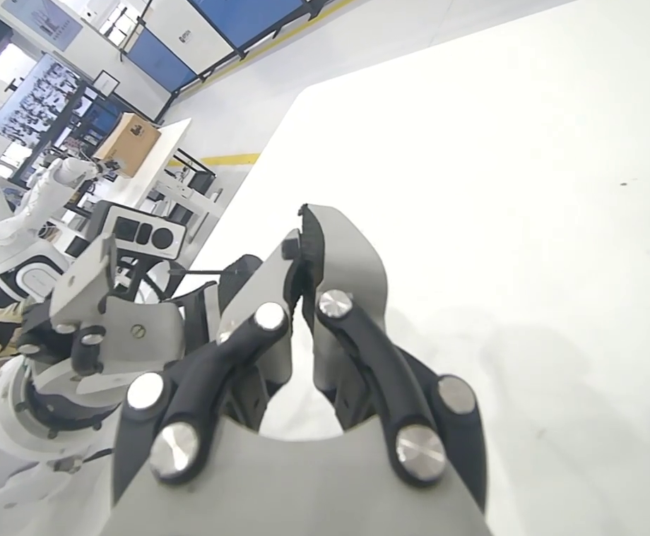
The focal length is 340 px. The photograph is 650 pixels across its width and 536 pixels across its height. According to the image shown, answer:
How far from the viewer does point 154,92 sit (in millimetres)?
4233

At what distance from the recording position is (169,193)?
1.417 m

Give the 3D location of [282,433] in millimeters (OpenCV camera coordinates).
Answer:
(-40, 160, 330)

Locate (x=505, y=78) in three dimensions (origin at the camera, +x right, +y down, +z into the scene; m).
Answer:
(0.194, -0.204, 0.332)

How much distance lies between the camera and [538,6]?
112.3 cm

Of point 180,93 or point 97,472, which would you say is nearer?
point 97,472

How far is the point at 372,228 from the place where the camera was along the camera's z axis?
14.41 inches

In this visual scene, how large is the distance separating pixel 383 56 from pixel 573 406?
6.024 ft

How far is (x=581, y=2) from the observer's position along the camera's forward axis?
311mm

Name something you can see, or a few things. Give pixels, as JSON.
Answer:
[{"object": "strip", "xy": [213, 272]}]

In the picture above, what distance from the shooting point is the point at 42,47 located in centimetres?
347.5

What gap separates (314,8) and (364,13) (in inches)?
34.34

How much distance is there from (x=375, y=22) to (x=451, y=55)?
1.836 m

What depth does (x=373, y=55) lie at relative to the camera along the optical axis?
1.659 metres

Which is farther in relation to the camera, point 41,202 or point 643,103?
point 41,202

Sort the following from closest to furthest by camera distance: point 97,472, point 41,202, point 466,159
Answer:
point 466,159 < point 41,202 < point 97,472

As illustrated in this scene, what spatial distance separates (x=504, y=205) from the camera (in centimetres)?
28.4

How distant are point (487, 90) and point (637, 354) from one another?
0.282 m
